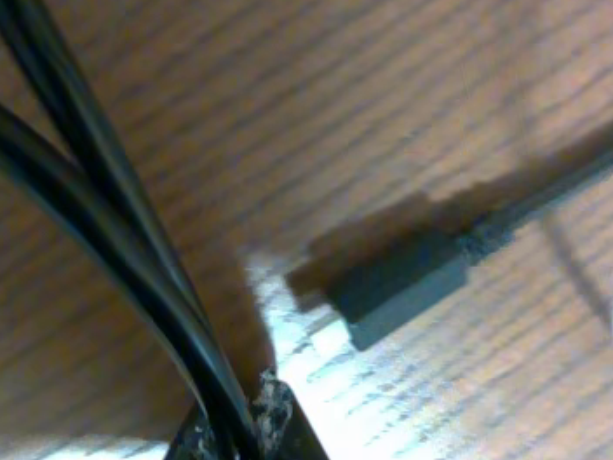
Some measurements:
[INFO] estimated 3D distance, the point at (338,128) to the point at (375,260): 0.02 metres.
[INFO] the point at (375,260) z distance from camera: 0.10 metres.
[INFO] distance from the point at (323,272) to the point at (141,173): 0.03 metres.
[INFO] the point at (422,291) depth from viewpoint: 0.10 metres.
